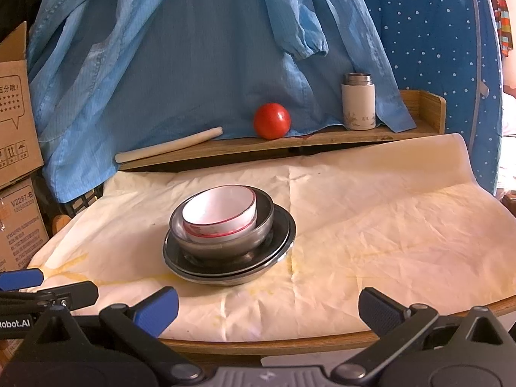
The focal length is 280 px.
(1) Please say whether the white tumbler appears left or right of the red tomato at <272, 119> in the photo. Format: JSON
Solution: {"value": "right"}
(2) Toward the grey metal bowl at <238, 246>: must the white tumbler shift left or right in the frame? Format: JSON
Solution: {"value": "left"}
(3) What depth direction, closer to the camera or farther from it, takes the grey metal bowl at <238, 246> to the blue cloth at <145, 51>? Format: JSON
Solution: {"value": "farther"}
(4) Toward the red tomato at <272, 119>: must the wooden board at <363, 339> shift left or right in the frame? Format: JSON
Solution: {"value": "left"}
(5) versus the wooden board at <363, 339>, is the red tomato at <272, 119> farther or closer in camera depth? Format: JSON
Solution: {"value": "farther"}
